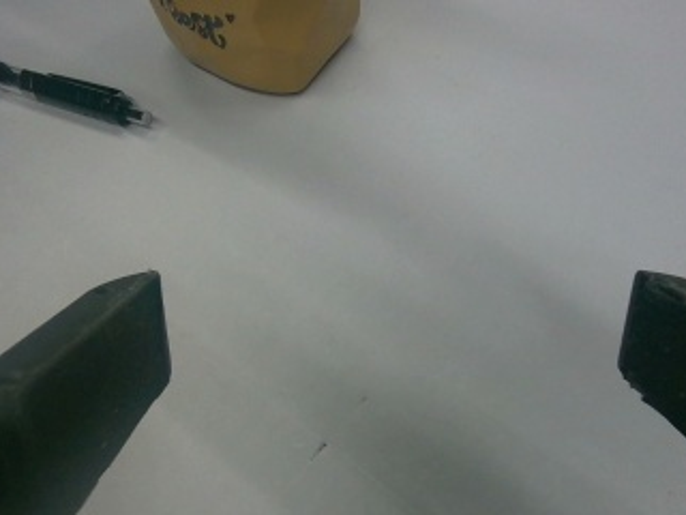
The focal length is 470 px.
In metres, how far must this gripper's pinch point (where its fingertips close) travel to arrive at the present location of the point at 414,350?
0.04

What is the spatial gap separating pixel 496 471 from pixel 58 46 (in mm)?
253

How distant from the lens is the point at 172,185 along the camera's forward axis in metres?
0.18

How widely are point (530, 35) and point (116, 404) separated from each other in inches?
8.09

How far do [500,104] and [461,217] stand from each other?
55mm

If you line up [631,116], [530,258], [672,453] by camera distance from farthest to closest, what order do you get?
[631,116] → [530,258] → [672,453]

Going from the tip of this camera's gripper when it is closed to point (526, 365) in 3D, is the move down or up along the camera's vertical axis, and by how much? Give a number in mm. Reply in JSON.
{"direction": "down", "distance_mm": 24}

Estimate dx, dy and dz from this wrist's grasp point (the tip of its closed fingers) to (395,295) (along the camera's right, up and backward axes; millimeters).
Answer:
(7, -4, -39)

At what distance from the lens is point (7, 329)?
0.16 metres

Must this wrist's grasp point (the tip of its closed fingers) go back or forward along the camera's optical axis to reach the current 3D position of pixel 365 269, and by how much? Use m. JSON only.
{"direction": "forward", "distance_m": 0.044}

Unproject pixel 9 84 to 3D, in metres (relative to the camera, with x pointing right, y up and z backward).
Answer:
(-0.143, 0.074, -0.199)

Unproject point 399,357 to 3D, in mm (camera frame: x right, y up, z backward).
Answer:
(17, -31, -142)

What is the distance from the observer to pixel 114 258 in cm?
16.6

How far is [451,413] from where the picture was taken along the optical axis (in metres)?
0.13

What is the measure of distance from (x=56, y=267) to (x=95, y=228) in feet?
0.06

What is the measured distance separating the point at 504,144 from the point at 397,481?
4.81 inches

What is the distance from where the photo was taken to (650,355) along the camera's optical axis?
0.243ft

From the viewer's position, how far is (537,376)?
0.447 ft

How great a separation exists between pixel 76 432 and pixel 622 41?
9.01 inches

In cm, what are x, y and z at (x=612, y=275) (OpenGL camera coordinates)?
(8.6, -0.6, -14.8)

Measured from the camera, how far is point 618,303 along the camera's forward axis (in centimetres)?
14.4

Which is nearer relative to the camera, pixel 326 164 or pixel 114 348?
pixel 114 348

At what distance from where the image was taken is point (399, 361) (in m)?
0.14

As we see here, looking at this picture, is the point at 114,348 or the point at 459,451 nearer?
the point at 114,348

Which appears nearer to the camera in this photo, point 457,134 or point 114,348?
point 114,348

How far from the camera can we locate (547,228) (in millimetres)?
157

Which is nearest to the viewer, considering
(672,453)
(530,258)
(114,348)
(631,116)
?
(114,348)
